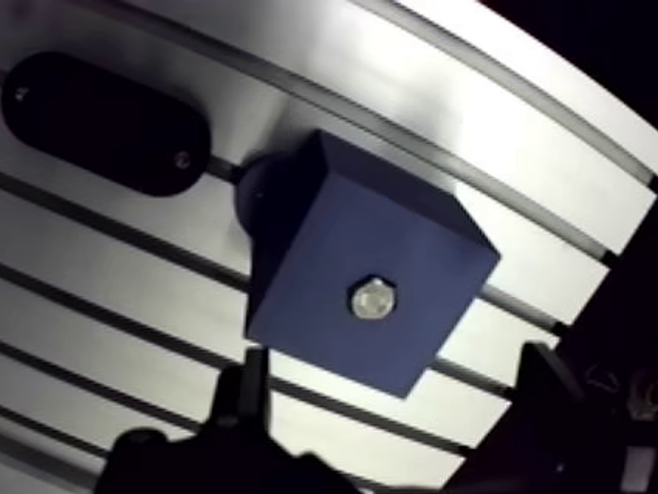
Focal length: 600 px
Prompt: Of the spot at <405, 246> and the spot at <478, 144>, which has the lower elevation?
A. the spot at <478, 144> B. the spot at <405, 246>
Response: A

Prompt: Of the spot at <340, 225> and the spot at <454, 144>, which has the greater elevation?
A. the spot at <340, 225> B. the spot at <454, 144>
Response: A

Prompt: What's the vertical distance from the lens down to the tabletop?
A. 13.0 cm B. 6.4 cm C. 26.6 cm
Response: C

